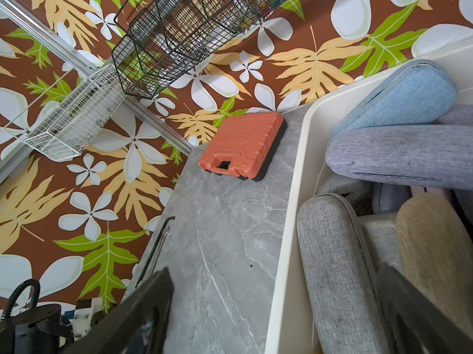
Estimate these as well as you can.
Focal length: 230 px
The gripper's remaining advance to be level with the blue case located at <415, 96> is 16.7 centimeters.
The TCP, moving up or down in the tool frame to center on the blue case, needs to go 3.6 centimeters up.
From the hand's current position, the blue case is to the right.
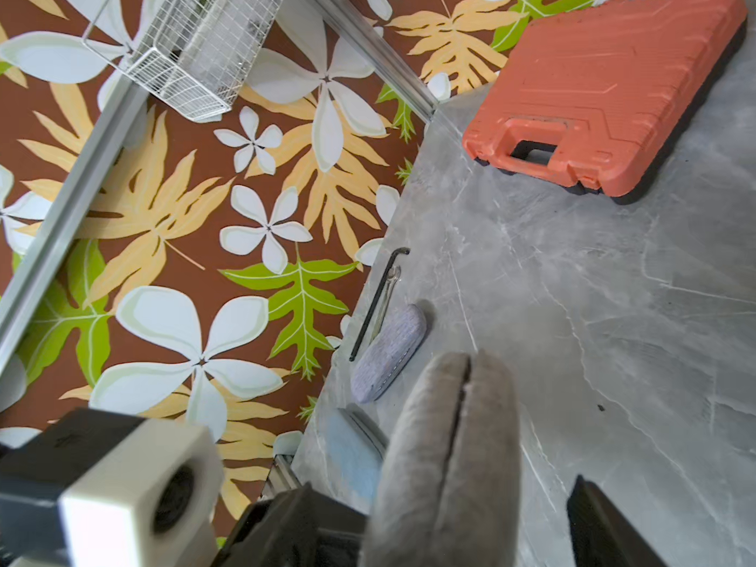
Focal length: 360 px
The gripper's remaining advance to be level with the grey case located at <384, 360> is 35.8 centimeters.
From the hand's current position, the grey case is to the left.
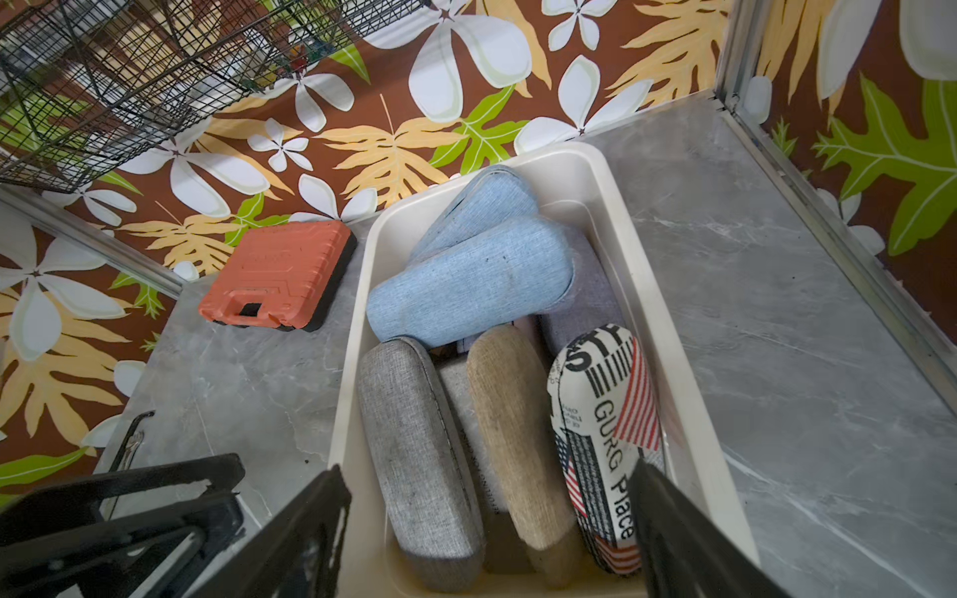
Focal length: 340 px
The gripper's remaining advance to be level with the grey case located at <416, 451> is 9.2 centimeters.
From the hand's current position, the grey case located at <416, 451> is to the left.
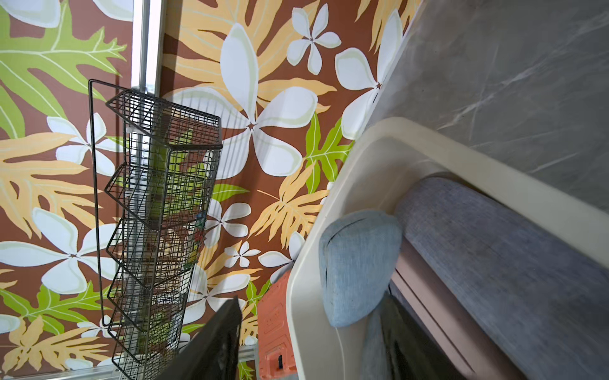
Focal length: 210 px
The gripper's remaining advance to be level with the cream-white rectangular plastic storage tub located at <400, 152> is 10.7 centimeters.
From the hand's current position, the cream-white rectangular plastic storage tub is to the right.
